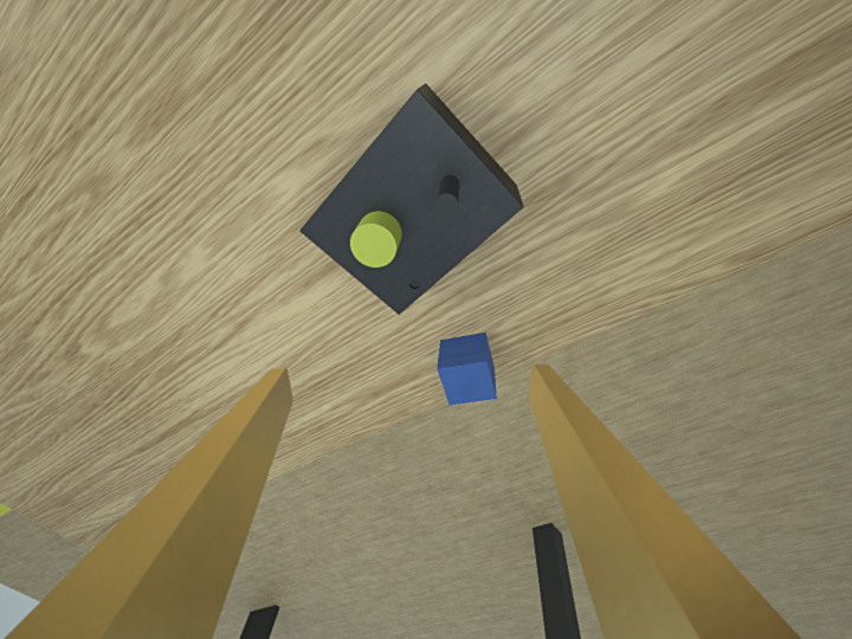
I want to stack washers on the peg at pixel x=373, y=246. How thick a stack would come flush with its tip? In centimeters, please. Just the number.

2.8

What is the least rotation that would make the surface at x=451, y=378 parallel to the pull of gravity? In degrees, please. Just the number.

90

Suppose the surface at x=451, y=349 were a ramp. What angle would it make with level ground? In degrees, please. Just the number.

90

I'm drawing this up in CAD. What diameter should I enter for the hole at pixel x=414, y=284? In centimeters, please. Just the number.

0.9

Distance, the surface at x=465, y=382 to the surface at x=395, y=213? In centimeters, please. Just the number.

19.6

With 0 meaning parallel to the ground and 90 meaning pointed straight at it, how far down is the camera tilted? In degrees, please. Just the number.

56

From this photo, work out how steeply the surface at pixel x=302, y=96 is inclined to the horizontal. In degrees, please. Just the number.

0

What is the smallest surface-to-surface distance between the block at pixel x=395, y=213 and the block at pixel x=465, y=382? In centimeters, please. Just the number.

8.0

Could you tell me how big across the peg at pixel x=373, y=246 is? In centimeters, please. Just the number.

3.6

